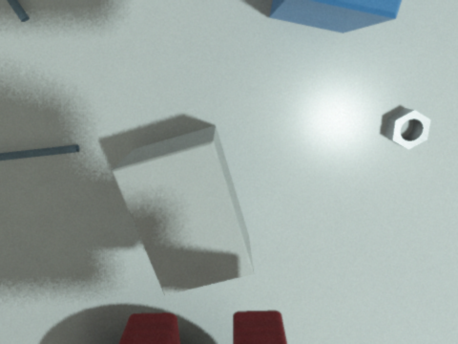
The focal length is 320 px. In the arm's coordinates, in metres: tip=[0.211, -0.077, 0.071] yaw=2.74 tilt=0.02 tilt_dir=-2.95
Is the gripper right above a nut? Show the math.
Nut: at (416, 132)
Spot straight below the gripper: (210, 278)
Error right in the image ≈ 0.081 m
Error up in the image ≈ 0.044 m
Image right, in the arm's axes = (cos(yaw), sin(yaw)) = (cos(2.74), sin(2.74)) = (-0.920, 0.391)
Image up, in the arm's axes = (-sin(yaw), cos(yaw)) = (-0.391, -0.920)
Move = error right * image right + error up * image up = 0.081 * (-0.920, 0.391) + 0.044 * (-0.391, -0.920) = (-0.092, -0.009) m
Target = tip + move = (0.211, -0.077) + (-0.092, -0.009) = (0.119, -0.086) m
Length of the move = sqrt((-0.092)^2 + (-0.009)^2) = 0.092 m
Lined up (within 0.02 m)? 0.092 >= 0.02, so no
